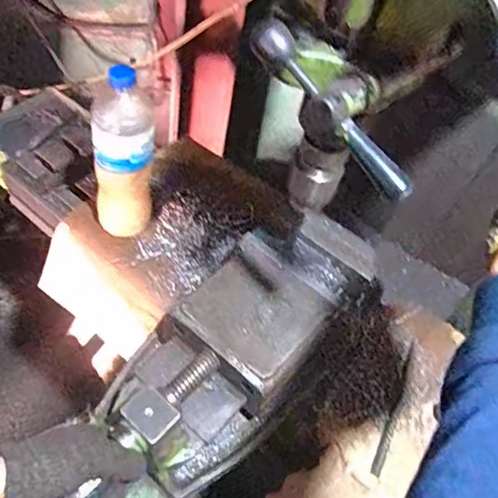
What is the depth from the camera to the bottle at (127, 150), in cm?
70.6
